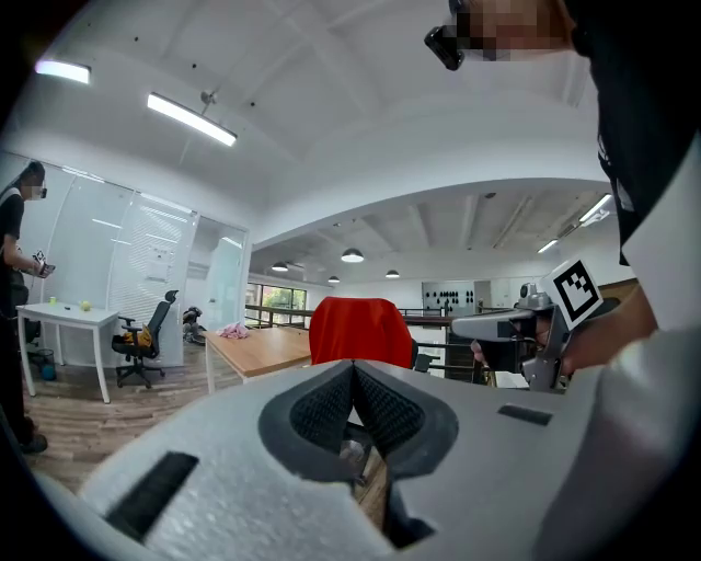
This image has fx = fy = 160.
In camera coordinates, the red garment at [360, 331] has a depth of 58.5 centimeters.
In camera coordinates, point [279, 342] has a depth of 123.8 centimeters.
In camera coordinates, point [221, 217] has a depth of 240.0 centimeters.
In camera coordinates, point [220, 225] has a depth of 240.7 centimeters.
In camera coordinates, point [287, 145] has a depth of 234.3 centimeters.
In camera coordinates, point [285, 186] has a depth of 277.8 centimeters.
